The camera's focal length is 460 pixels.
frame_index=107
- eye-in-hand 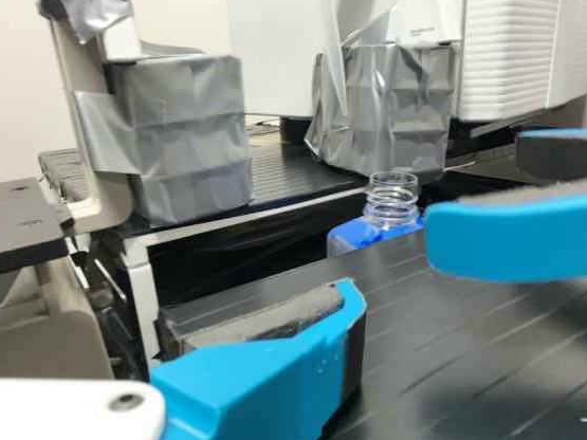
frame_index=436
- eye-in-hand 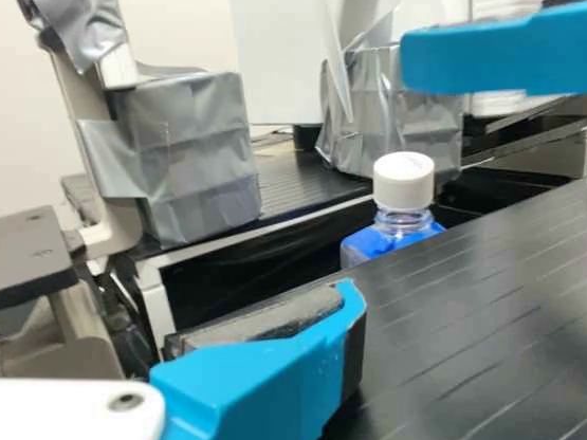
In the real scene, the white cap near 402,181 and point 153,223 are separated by 172 mm, point to point.
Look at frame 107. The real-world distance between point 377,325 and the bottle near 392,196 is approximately 149 mm.
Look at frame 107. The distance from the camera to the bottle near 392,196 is 327 mm.
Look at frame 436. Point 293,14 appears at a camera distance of 553 mm.
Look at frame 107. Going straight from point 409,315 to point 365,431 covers 70 mm.
